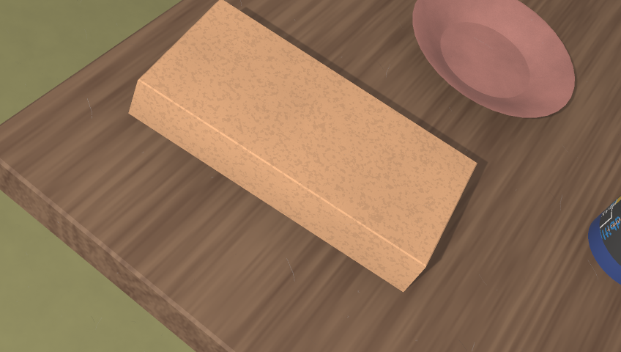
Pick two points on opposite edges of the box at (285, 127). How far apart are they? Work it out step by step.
Actual span ≈ 21.7 cm
Edges: (167, 50), (444, 230)
Span in the image = √((444 - 167)² + (230 - 50)²) = 330 px
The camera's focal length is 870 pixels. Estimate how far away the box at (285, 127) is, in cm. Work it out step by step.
Distance from the camera = focal length × actual span / span in the image = 870 × 21.7 / 330 = 57.2 cm
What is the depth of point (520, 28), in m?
0.766
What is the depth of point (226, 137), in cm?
55.0
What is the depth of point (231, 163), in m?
0.564
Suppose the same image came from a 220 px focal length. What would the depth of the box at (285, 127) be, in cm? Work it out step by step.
Distance from the camera = focal length × actual span / span in the image = 220 × 21.7 / 330 = 14.5 cm
